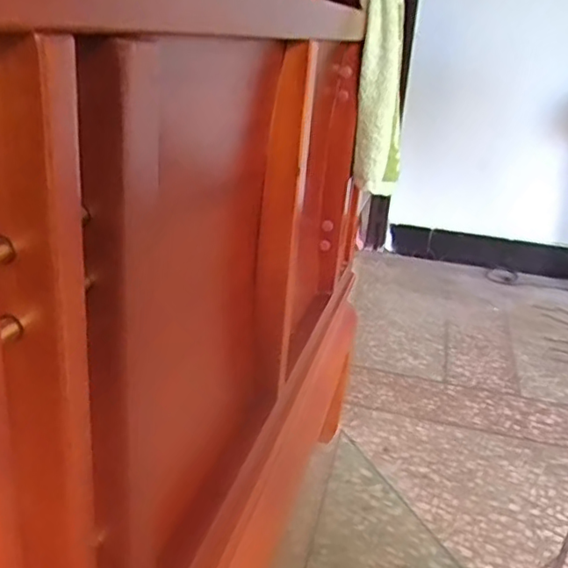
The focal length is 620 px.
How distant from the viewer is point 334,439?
4.016ft

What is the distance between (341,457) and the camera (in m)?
1.188

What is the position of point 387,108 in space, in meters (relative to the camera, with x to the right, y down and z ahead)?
(0.139, -0.236, 0.832)

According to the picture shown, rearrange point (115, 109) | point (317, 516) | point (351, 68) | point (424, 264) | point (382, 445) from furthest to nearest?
point (424, 264), point (382, 445), point (317, 516), point (351, 68), point (115, 109)

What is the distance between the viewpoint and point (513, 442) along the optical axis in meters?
1.275

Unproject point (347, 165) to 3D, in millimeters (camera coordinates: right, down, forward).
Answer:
(91, -171, 893)

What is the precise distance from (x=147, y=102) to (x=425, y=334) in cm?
128.4

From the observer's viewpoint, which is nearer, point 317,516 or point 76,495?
point 76,495

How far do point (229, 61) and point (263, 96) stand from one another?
0.043 meters

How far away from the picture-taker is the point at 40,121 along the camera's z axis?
20.8 cm

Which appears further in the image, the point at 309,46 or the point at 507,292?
the point at 507,292

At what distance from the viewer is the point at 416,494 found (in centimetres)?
112.4

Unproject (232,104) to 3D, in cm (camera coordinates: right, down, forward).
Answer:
(-4.6, -15.9, 54.9)

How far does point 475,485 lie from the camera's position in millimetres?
1155

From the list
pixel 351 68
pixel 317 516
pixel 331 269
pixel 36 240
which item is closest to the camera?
pixel 36 240

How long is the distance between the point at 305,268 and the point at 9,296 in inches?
28.61

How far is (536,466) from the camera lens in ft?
3.970

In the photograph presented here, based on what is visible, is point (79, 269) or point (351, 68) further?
point (351, 68)

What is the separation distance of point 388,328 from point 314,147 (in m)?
0.901

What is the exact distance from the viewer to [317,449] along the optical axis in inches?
47.62

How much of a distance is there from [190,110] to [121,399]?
0.317m

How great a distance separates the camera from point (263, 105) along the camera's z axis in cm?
55.1

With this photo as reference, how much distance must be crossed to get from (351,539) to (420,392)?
0.494 meters
